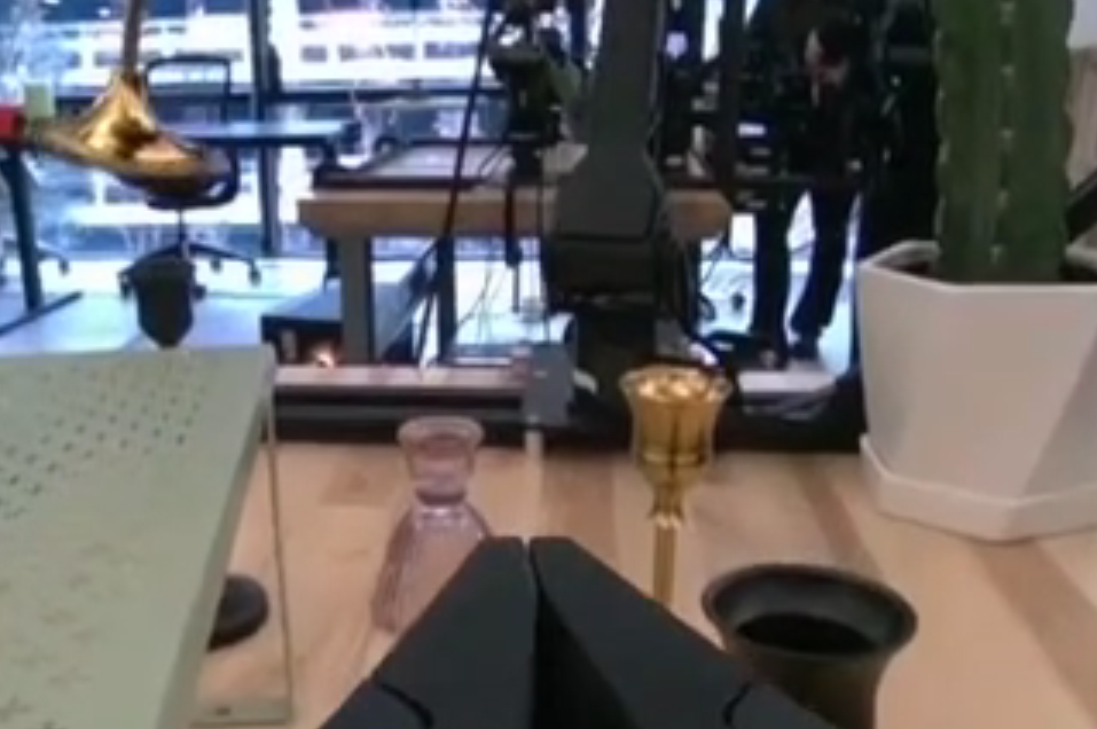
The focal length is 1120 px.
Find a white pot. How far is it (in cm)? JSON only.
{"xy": [992, 359], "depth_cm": 58.4}
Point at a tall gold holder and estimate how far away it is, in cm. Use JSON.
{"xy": [679, 393], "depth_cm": 34.5}
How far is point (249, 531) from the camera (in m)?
0.659
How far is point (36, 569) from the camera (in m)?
0.263
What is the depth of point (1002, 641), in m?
0.512
